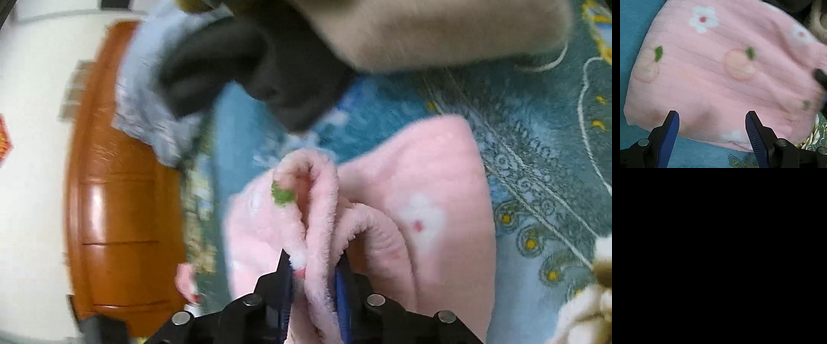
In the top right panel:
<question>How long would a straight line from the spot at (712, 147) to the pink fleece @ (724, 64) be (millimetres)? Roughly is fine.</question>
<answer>151 millimetres</answer>
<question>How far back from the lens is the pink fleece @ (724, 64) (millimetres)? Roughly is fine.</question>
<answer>171 millimetres</answer>
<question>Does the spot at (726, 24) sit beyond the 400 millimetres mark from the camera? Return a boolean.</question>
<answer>false</answer>
